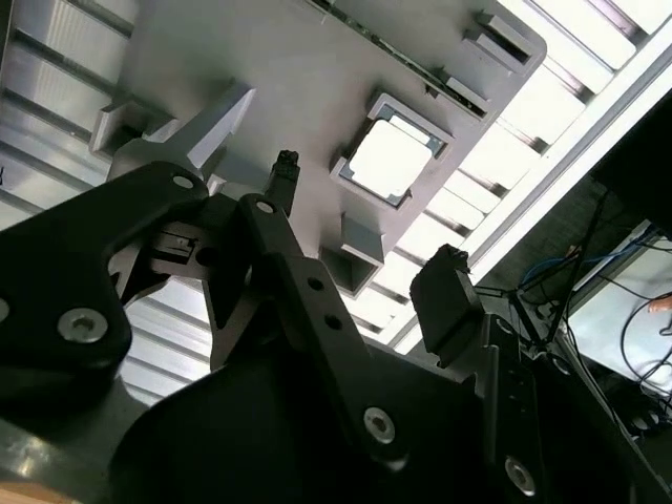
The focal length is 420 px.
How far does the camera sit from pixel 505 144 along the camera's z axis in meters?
0.28

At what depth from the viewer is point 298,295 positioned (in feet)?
0.27

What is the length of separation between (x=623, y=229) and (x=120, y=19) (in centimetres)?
139.1

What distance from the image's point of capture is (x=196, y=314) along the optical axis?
0.37 m

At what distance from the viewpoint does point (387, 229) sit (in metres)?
0.31

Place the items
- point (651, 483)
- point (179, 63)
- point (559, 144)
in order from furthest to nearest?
point (559, 144)
point (179, 63)
point (651, 483)

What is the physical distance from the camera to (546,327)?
1384 mm

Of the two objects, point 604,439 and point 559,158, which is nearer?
point 604,439

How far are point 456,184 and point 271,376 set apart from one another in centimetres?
25.9

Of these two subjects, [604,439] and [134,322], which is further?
[134,322]

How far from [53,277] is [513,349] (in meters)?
0.10

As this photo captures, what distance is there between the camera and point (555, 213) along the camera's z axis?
125.0cm

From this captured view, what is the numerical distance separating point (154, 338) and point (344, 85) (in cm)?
28.6

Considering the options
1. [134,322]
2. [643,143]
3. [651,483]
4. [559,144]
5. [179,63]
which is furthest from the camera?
[643,143]

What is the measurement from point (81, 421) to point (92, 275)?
0.90 inches

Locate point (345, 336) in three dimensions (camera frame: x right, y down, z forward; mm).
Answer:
(2, 16, 78)

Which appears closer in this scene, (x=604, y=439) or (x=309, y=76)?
(x=604, y=439)

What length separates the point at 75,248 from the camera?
7.1 centimetres

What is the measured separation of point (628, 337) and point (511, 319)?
39.4 cm

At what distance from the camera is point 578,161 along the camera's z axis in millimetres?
288

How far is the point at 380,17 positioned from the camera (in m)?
0.24

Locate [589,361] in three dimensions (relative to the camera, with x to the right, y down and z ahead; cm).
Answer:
(89.2, 39.0, 144.1)

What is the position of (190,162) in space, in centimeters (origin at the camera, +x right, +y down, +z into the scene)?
(-5.4, -3.3, 15.7)
